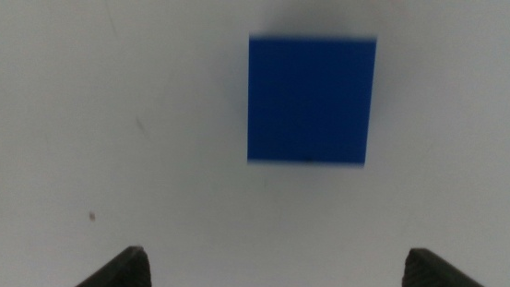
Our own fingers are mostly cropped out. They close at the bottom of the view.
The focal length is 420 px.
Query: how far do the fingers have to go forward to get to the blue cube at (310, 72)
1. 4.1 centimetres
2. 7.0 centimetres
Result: 2
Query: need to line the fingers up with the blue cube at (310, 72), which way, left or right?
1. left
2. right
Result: 2
